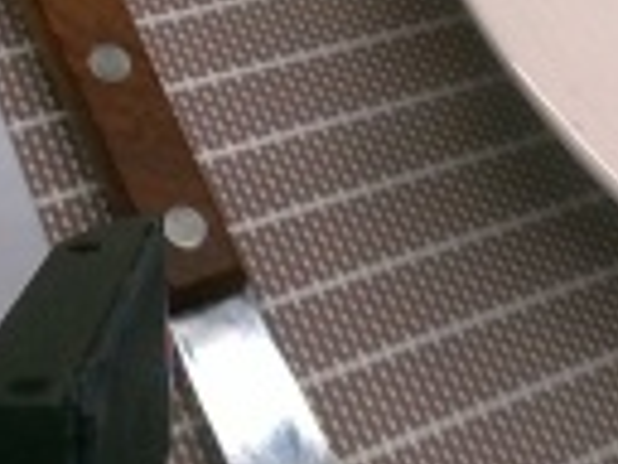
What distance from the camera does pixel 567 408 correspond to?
0.519 feet

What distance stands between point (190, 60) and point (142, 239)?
7.9 centimetres

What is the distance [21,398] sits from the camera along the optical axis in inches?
2.78

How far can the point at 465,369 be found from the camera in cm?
15.7

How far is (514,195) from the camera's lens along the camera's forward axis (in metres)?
0.172

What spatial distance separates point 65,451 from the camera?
0.071 metres

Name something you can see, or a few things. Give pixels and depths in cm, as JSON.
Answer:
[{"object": "knife", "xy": [108, 89], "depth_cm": 15.6}]

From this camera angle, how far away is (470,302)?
0.162m

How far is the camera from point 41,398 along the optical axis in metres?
0.071

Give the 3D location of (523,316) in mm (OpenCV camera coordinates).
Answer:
(33, 13, 163)

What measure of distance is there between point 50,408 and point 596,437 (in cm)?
10.8

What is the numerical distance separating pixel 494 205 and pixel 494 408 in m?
0.034

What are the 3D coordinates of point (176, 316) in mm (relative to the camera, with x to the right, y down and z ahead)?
(-19, 12, 149)

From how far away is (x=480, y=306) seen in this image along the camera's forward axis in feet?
0.532
